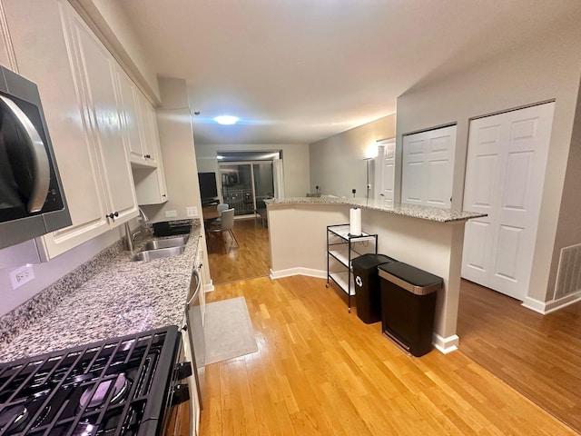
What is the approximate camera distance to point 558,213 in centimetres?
212

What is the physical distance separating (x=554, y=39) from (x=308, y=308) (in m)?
3.25

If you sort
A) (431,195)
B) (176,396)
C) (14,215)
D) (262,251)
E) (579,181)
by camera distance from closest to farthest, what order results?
(14,215) → (176,396) → (579,181) → (431,195) → (262,251)

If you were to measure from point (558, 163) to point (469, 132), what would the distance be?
0.87 metres

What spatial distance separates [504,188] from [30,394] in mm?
3569

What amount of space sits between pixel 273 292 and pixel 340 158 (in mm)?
4278

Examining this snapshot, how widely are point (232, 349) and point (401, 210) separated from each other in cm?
187

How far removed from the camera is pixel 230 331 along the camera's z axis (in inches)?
88.7

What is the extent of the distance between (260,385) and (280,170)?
667 centimetres

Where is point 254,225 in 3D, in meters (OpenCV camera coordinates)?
(-1.08, 0.23, 7.14)

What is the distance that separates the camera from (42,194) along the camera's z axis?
63cm

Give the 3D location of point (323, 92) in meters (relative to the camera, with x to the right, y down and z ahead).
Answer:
(0.44, -1.66, 3.14)

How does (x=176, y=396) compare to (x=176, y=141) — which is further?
(x=176, y=141)

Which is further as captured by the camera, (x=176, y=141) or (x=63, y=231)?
(x=176, y=141)

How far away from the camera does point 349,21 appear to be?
5.68 ft

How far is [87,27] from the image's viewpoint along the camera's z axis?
46.3 inches

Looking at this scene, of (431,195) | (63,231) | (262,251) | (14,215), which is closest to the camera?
(14,215)

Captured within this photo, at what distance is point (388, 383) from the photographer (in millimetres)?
1630

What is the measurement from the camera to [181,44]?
75.9 inches

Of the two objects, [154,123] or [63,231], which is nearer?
[63,231]

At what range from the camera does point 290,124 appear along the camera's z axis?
4938mm

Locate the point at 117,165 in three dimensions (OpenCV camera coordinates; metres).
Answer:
(-0.99, -0.30, 1.36)

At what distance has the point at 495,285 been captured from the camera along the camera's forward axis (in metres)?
2.70
